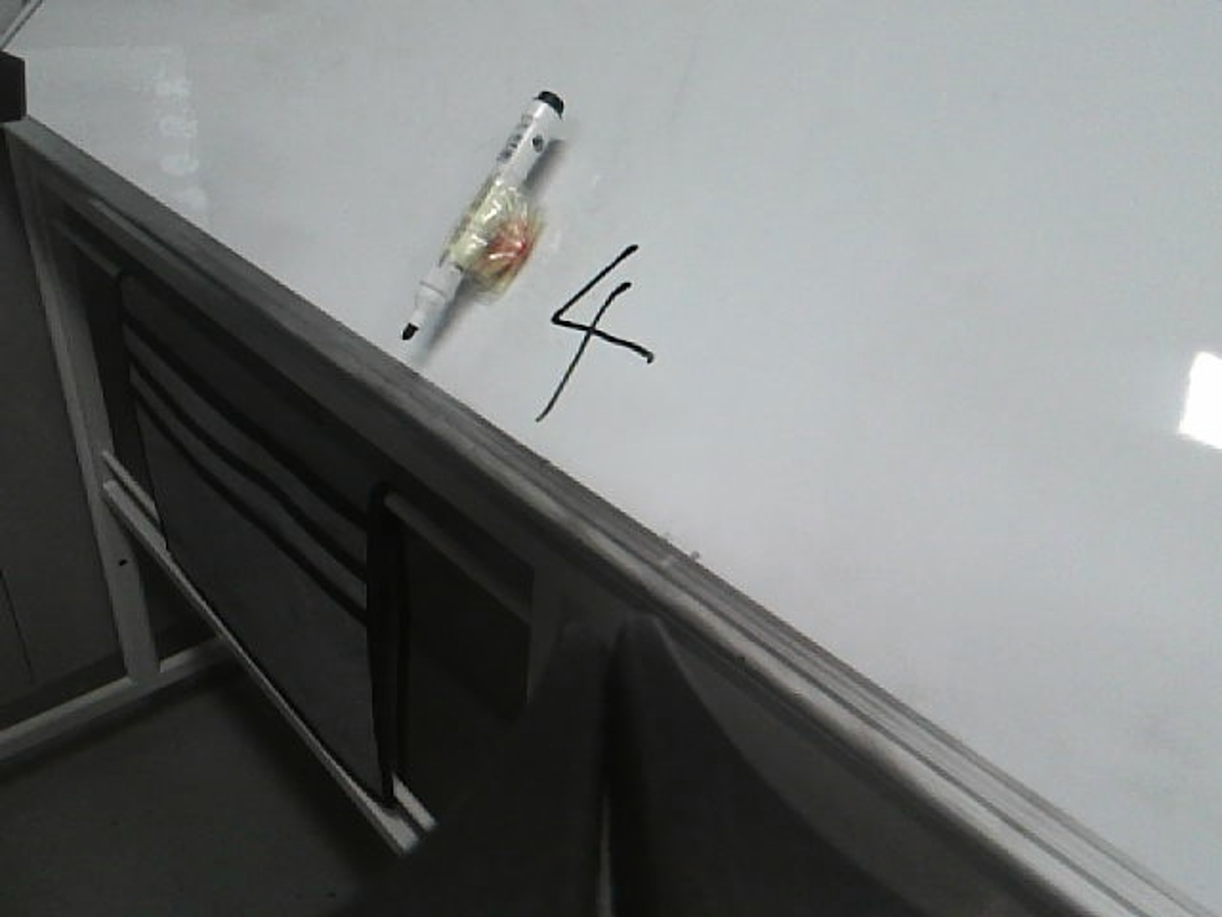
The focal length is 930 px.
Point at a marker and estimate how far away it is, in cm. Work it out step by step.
Pixel: (527, 142)
Edges: (411, 337), (555, 96)
Size in pixels = √((555 − 411)² + (337 − 96)²) = 281 px
True size ≈ 13.0 cm
Distance from the camera = focal length × true size / size in pixels = 930 × 13.0 / 281 = 43.0 cm
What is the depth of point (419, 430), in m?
0.408
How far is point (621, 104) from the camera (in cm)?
43.9
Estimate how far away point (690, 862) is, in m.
0.066
